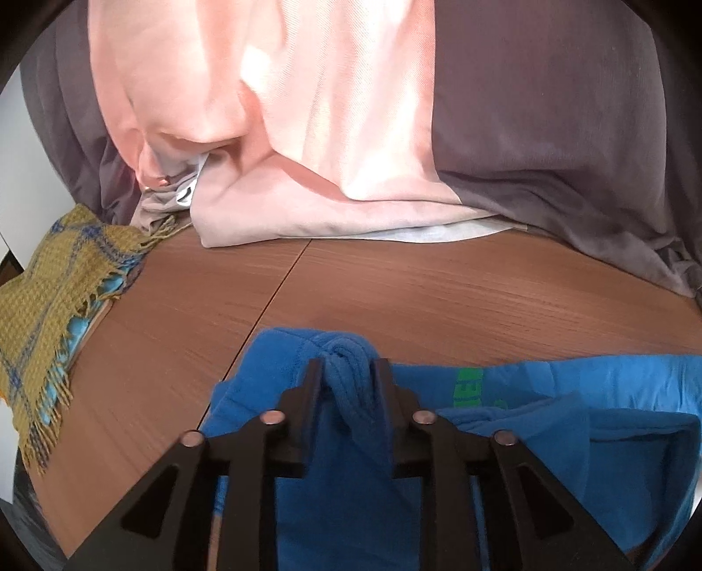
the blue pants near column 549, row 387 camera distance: 136mm
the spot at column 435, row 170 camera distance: 262mm
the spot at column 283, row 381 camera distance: 134mm
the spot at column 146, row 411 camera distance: 183mm
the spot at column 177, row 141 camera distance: 228mm
